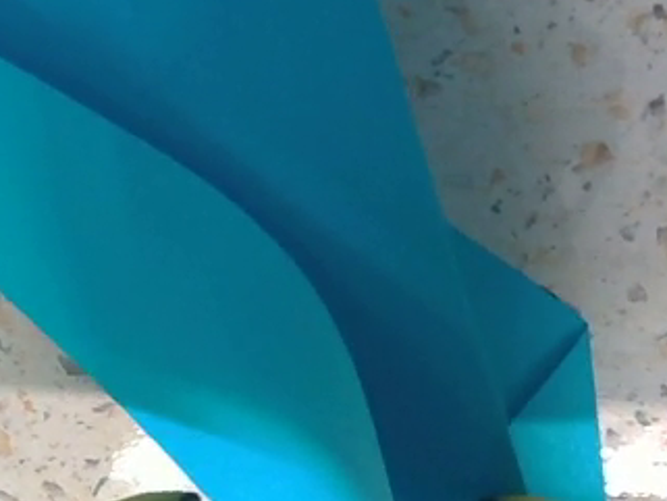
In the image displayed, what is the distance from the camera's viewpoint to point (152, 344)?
0.296ft

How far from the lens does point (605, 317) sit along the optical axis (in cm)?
10.5

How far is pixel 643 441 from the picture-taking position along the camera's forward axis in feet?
0.36

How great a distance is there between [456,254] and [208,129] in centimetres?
3.4

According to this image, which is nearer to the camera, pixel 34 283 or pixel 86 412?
pixel 34 283

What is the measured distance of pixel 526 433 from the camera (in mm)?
106

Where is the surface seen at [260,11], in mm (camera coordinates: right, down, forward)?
(-8, -26, 87)

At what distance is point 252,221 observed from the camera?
9.0cm

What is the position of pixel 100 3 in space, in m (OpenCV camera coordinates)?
(-0.025, -0.027, 0.087)

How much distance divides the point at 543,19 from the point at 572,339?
4.1cm

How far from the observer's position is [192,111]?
90 millimetres

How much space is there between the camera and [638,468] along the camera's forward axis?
11.2 cm

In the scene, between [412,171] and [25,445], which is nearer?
[412,171]

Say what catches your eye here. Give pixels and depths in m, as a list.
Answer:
- paper plane [183, 194]: 0.088 m

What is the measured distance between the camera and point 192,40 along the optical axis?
0.09 m

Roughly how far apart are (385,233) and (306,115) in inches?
0.63

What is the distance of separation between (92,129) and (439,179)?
42 mm
